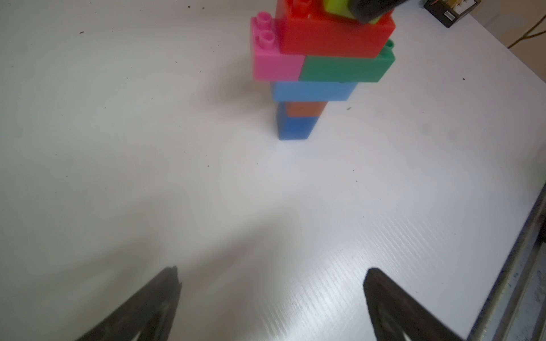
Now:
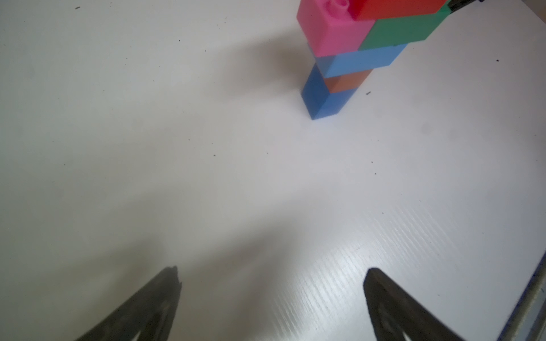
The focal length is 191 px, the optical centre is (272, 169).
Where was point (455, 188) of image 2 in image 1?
[429, 193]
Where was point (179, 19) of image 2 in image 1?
[177, 43]
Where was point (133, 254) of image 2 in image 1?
[131, 258]
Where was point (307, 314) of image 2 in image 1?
[295, 312]
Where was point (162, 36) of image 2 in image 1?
[161, 58]
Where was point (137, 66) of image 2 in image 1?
[138, 84]
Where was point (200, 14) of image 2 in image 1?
[196, 39]
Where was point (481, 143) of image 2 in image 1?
[451, 153]
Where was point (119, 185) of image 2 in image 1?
[118, 193]
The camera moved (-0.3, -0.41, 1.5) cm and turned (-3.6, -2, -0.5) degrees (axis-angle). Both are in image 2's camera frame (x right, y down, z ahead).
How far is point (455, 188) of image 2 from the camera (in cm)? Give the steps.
Match in image 1: (429, 193)
Lens distortion: small
With the camera's turn undone = (429, 193) rotated by (3.6, 2, 0.5) degrees = (439, 183)
Disparity in x = 439 - 455 = -16 px
Pixels from centre = 439 - 272 = 167 px
Depth = (focal length * move right - pixels from centre * move ahead) / disparity = (191 * (-0.3) - 167 * 1.5) / (-16) = (-57.3 - 250.5) / (-16) = -307.8 / (-16) = 19.2 cm
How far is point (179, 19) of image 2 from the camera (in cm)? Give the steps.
Match in image 1: (177, 43)
Lens distortion: small, but non-square pixels can throw off triangulation
Depth by eye ~ 19.5 cm
